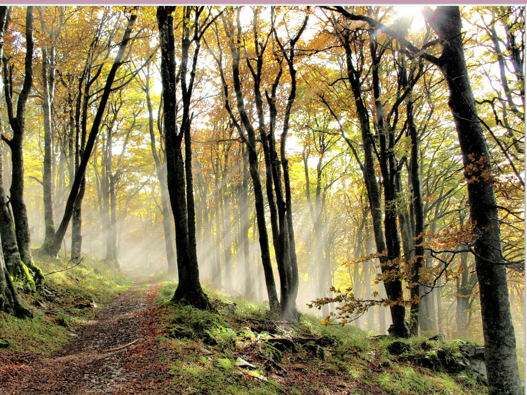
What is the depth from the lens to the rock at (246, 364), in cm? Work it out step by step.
Edges: (236, 358), (256, 368)
True size parallel to the image plane ≈ 39.3 cm
Size in pixels = √((256 − 236)² + (368 − 358)²) = 22 px
Focal length ≈ 310 px
Distance = focal length × true size ÷ size in pixels = 310 × 39.3 ÷ 22 = 553.8 cm
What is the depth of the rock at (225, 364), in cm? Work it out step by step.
Edges: (215, 363), (233, 363)
True size parallel to the image plane ≈ 29.2 cm
Size in pixels = 233 − 215 = 18 px
Distance = focal length × true size ÷ size in pixels = 310 × 29.2 ÷ 18 = 502.9 cm
